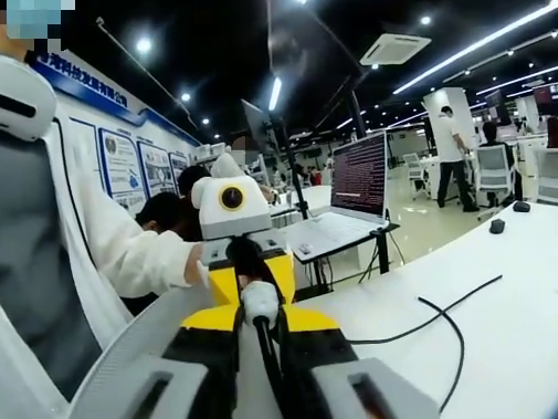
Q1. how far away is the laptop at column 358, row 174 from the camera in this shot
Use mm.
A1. I'd estimate 687 mm.

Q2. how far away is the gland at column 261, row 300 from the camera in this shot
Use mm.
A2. I'd estimate 117 mm.

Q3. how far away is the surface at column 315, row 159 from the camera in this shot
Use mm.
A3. I'd estimate 4548 mm.

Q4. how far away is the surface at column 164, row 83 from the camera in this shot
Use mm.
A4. I'd estimate 2505 mm.

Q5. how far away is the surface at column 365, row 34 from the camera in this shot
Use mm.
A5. I'd estimate 2309 mm.

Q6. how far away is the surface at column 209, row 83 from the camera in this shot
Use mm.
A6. I'd estimate 2995 mm.

